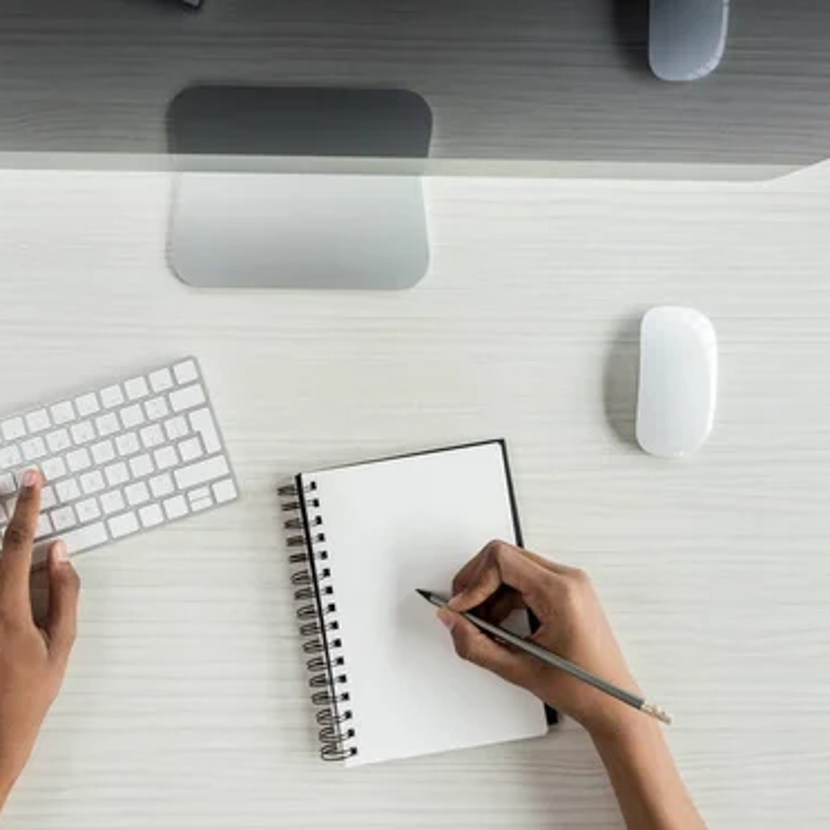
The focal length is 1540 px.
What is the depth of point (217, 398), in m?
1.161
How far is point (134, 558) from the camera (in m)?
1.145
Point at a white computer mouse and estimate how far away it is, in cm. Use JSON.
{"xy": [677, 382], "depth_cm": 116.0}
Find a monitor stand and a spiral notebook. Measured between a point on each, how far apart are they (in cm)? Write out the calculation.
Monitor stand: at (297, 201), depth ~ 111.1 cm
Spiral notebook: at (382, 607), depth ~ 114.5 cm
Difference across the image ~ 30.5 cm
Depth difference = 114.5 - 111.1 = 3.4 cm
Distance = sqrt(difference across the image**2 + depth difference**2) = sqrt(30.5**2 + 3.4**2) = 30.7 cm
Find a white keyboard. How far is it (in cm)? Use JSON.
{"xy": [74, 458], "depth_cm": 113.9}
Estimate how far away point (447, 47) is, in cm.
90.5
